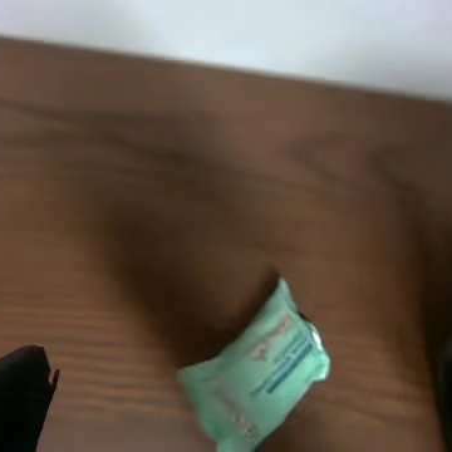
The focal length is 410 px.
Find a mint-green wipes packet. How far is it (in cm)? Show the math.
Position in the image: (246, 387)
Edge pixels: (201, 424), (312, 324)
Size in pixels = √((312 − 201)² + (424 − 324)²) = 149 px
True size ≈ 11.0 cm
Distance = focal length × true size / size in pixels = 410 × 11.0 / 149 = 30.3 cm
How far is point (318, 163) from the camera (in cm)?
42.3
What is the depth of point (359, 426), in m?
0.33
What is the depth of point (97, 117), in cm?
40.1
